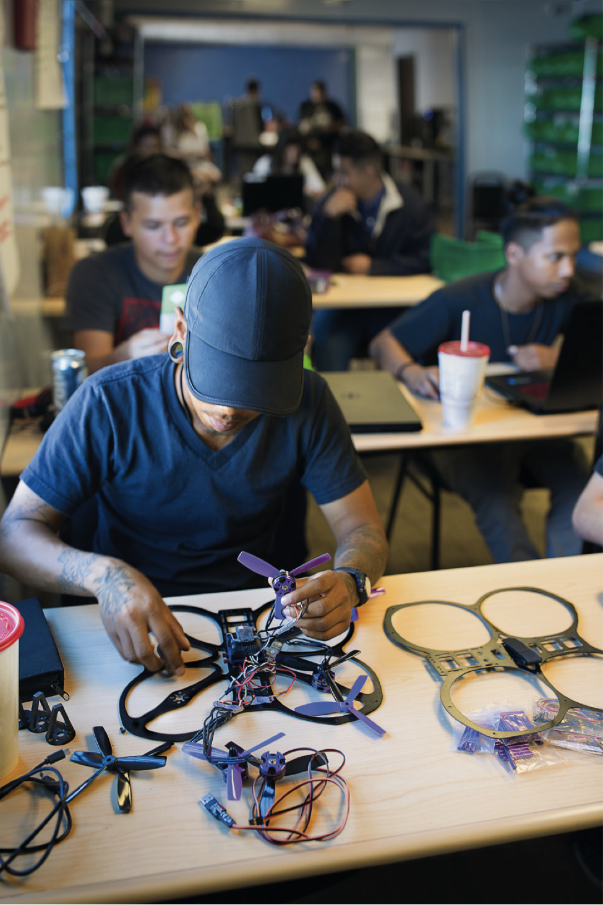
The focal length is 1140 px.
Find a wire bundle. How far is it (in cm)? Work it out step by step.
Pixel: (300, 807)
Edge pixels: (259, 836), (345, 761)
Size in the image = sqrt((345 - 259)^2 + (836 - 761)^2) = 114 px
True size: about 13.4 cm
Depth = focal length * true size / size in the image = 1140 * 13.4 / 114 = 134.0 cm
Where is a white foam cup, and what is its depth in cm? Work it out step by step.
Pixel: (461, 381)
Edge pixels: (454, 429), (468, 342)
Size in the image = sqrt((468 - 454)^2 + (429 - 342)^2) = 88 px
True size: about 17.1 cm
Depth = focal length * true size / size in the image = 1140 * 17.1 / 88 = 221.5 cm
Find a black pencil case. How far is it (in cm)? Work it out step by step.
Pixel: (38, 654)
Edge pixels: (30, 599), (47, 697)
Size in the image = sqrt((47 - 30)^2 + (697 - 599)^2) = 99 px
True size: about 13.1 cm
Depth = focal length * true size / size in the image = 1140 * 13.1 / 99 = 150.8 cm
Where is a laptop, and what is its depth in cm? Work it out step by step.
Pixel: (372, 402)
Edge pixels: (322, 374), (420, 429)
Size in the image = sqrt((420 - 322)^2 + (429 - 374)^2) = 112 px
True size: about 23.0 cm
Depth = focal length * true size / size in the image = 1140 * 23.0 / 112 = 234.1 cm
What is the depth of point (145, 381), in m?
1.737
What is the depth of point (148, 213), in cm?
255.2
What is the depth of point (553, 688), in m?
1.500
